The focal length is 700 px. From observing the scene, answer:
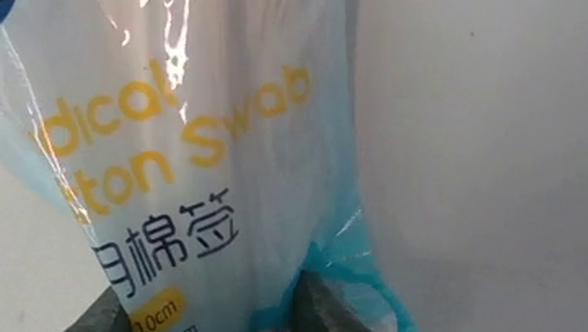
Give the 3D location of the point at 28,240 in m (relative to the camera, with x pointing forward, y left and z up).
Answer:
(0.152, 0.060, -0.017)

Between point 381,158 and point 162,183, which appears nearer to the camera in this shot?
point 162,183

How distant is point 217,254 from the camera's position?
0.387ft

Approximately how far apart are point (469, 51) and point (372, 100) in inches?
0.84

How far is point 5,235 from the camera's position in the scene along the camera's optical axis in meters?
0.151

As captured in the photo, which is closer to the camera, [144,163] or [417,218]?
[144,163]

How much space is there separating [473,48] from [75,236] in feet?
0.306

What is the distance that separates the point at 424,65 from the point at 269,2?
0.042 m

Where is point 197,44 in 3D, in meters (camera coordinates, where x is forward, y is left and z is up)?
(0.111, 0.015, 0.019)

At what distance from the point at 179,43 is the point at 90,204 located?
1.16 inches

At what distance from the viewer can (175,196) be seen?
113mm

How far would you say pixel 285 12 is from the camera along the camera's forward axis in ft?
0.393

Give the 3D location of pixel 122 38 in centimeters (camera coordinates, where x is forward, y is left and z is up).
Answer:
(10.9, 2.7, 2.0)

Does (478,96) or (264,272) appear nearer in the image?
(264,272)

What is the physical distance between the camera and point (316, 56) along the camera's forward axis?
0.419 feet

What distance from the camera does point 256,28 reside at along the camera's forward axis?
0.117 m

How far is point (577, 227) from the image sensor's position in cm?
16.0

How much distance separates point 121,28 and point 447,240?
0.087 m

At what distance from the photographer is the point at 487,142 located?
0.498ft

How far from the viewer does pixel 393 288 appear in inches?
6.37

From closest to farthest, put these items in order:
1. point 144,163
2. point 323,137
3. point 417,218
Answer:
point 144,163, point 323,137, point 417,218

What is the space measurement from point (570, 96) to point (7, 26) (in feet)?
0.361

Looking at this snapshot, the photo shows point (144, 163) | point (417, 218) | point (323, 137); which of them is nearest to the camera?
point (144, 163)
